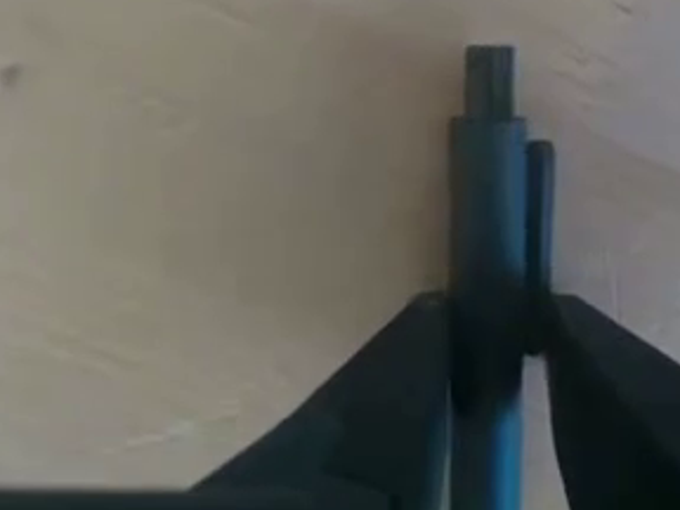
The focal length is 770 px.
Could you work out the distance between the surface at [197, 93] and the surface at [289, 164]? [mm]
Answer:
Estimated: 14 millimeters.
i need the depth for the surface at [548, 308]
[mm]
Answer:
About 94 millimeters.
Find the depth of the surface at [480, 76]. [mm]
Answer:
That's 87 millimeters.
